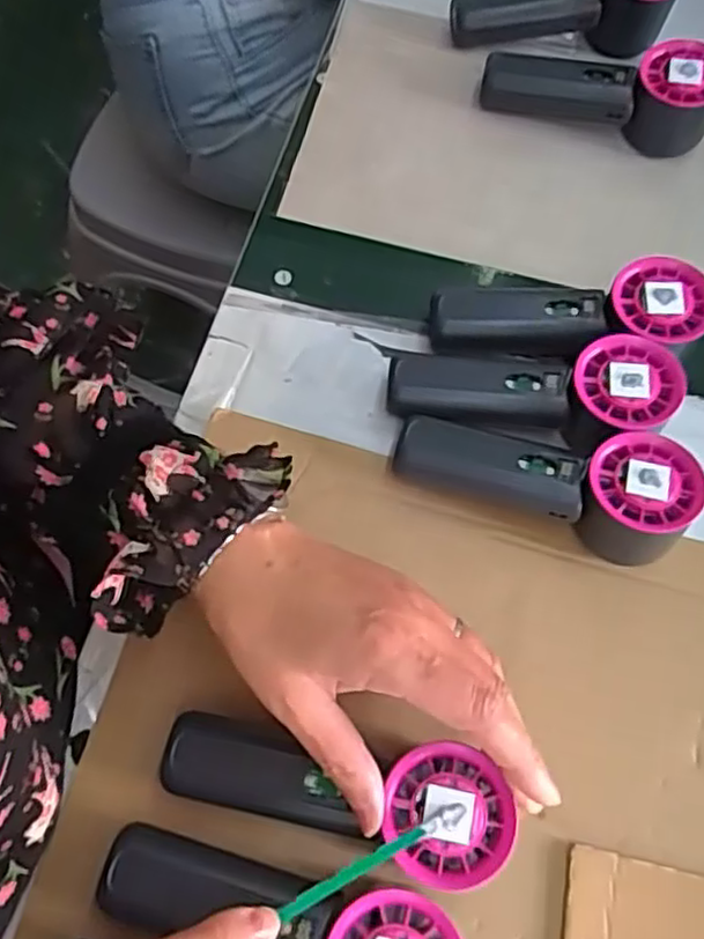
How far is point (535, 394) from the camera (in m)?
0.409
